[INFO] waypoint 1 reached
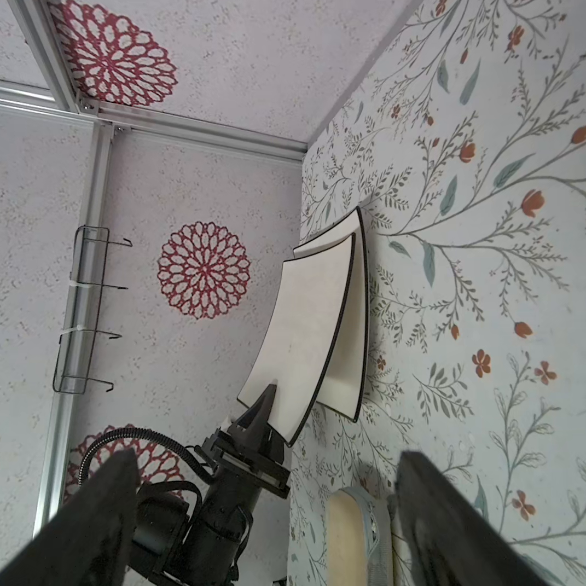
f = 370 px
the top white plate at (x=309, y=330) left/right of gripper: right
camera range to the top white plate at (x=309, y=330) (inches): 18
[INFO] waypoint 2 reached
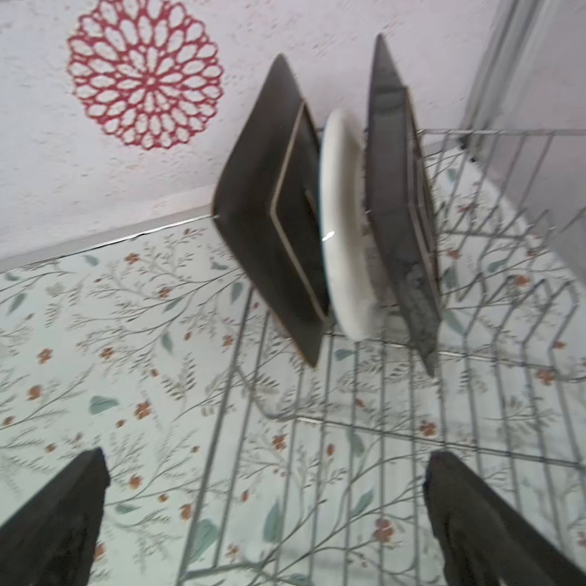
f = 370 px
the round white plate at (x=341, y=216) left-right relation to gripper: right
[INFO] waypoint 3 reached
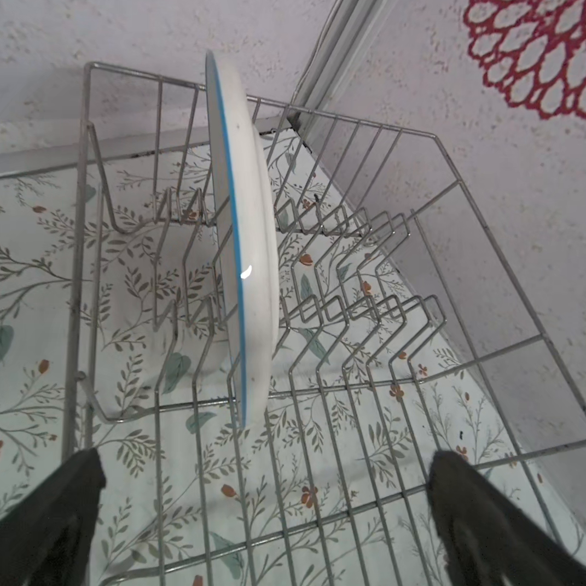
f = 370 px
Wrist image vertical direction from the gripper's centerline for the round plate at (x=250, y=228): up
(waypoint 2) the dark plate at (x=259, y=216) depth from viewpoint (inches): 9
